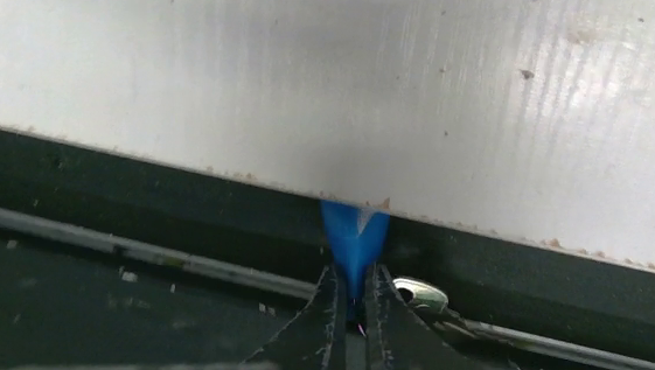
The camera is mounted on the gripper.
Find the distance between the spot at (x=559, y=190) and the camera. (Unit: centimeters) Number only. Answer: 12.2
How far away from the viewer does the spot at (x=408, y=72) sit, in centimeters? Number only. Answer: 12.2
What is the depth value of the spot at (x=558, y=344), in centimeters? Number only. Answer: 15.4
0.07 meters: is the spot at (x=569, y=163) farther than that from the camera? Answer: Yes
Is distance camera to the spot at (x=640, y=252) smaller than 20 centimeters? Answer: Yes
